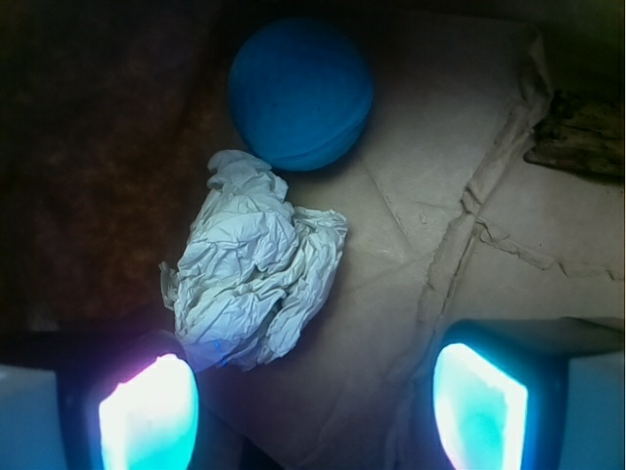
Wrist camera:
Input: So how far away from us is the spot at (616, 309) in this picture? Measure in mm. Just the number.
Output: 87
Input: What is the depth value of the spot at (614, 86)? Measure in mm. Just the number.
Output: 83
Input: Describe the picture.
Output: A blue ball and a crumpled pale paper-like wad lie on a creased brown surface, with two brightly glowing gripper fingers at the bottom.
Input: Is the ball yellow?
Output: No, it's blue.
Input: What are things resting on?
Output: Creased brown cardboard or paper
